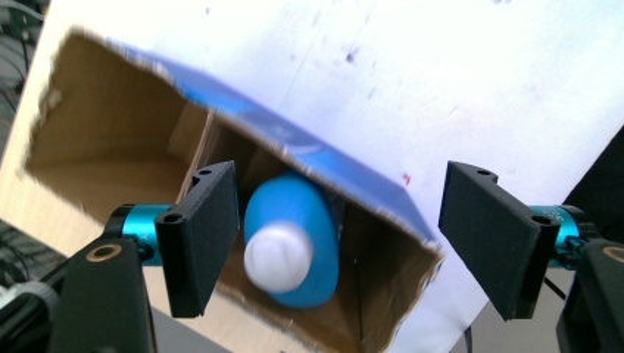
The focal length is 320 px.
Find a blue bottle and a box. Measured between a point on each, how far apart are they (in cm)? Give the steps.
Blue bottle: at (292, 239), depth ~ 15.0 cm
Box: at (133, 158), depth ~ 29.5 cm
Gap across the image ~ 16.4 cm
Depth gap = 29.5 - 15.0 = 14.5 cm
Straight-line distance = sqrt(gap across the image**2 + depth gap**2) = sqrt(16.4**2 + 14.5**2) = 21.9 cm
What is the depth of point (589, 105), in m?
0.301
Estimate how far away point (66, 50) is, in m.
0.188
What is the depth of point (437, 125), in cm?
32.1
